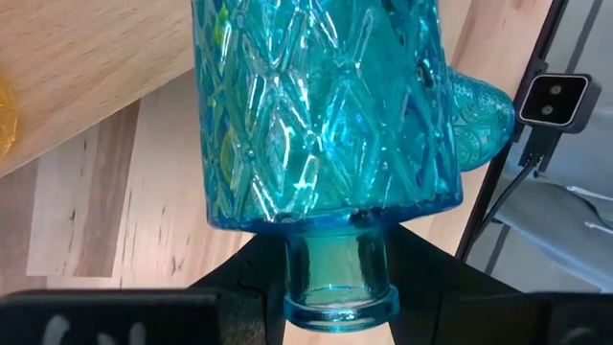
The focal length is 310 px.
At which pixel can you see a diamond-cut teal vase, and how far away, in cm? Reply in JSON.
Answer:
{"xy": [326, 106], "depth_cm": 6.5}

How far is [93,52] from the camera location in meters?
0.13

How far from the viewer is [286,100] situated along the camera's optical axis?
65 millimetres

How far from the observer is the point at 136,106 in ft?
0.59

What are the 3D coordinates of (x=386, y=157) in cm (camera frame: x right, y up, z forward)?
(1.7, 0.4, 6.7)

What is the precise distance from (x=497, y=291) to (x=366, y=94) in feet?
0.15

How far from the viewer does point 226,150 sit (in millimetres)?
71

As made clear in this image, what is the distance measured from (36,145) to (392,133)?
0.490 ft

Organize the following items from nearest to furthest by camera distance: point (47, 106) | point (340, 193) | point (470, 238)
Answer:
point (340, 193) → point (47, 106) → point (470, 238)

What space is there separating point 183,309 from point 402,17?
7.3 cm

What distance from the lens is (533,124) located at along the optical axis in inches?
11.26

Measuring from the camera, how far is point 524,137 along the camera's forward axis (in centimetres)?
30.0

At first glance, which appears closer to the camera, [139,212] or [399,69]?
[399,69]

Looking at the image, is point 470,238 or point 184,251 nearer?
point 184,251

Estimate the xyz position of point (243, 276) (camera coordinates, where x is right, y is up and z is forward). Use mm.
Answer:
(-13, -21, 63)

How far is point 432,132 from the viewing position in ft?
0.24

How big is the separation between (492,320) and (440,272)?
0.02 meters

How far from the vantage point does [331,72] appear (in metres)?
0.07
